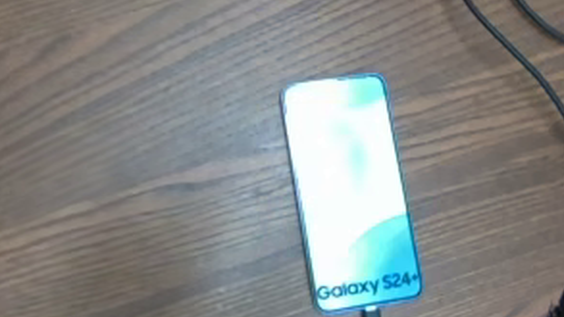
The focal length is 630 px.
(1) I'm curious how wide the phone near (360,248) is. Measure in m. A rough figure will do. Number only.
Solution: 0.07
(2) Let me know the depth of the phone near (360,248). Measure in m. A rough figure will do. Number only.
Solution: 0.43
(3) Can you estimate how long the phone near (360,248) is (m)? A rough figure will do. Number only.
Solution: 0.16
